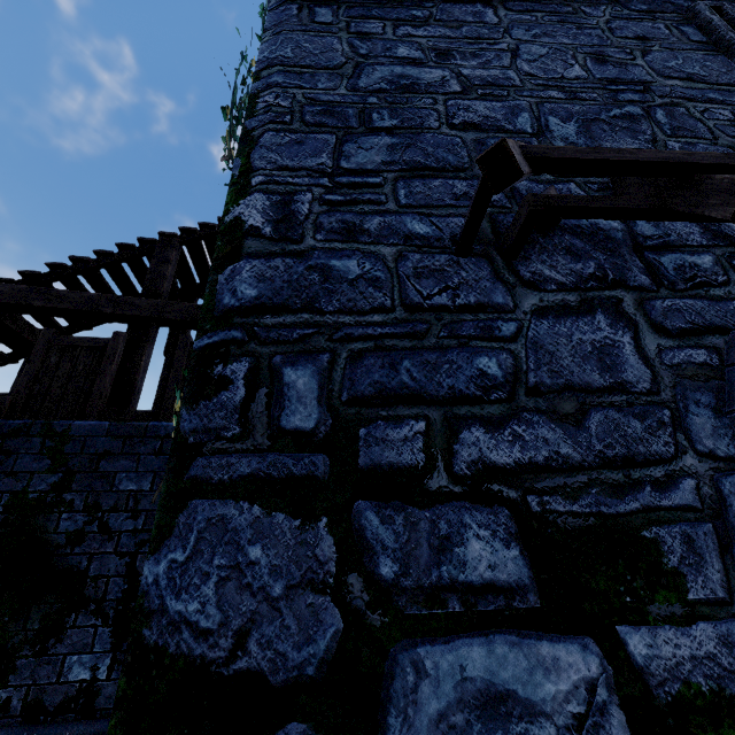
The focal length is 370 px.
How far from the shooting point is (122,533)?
352 cm

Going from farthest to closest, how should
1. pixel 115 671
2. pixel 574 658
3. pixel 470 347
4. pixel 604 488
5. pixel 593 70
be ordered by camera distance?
pixel 593 70 → pixel 115 671 → pixel 470 347 → pixel 604 488 → pixel 574 658

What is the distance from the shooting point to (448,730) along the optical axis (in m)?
1.45

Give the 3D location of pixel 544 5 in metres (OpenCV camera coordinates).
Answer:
(2.35, -4.80, 4.87)

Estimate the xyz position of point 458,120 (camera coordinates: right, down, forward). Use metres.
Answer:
(0.87, -2.35, 3.49)

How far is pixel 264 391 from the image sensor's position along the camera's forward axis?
2090 millimetres

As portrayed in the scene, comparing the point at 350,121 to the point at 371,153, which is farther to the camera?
the point at 350,121

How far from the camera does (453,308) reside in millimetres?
2434

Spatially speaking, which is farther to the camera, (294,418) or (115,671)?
(115,671)

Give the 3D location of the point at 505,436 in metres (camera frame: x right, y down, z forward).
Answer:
(0.77, 0.38, 2.03)

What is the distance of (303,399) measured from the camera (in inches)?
81.8

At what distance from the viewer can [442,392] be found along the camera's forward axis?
2.14 meters

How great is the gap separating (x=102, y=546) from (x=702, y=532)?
14.9 ft

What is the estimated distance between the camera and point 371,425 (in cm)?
203

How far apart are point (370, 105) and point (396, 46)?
1.26m

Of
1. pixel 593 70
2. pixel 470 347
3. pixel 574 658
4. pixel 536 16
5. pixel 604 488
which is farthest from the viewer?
pixel 536 16

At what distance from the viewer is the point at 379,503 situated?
1.84 metres

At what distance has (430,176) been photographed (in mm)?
3068

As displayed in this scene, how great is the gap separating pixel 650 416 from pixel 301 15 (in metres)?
5.54

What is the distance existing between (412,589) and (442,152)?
3.33 metres

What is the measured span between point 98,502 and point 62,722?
165 centimetres

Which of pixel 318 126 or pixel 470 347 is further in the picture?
pixel 318 126

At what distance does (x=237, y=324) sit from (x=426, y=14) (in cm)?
493
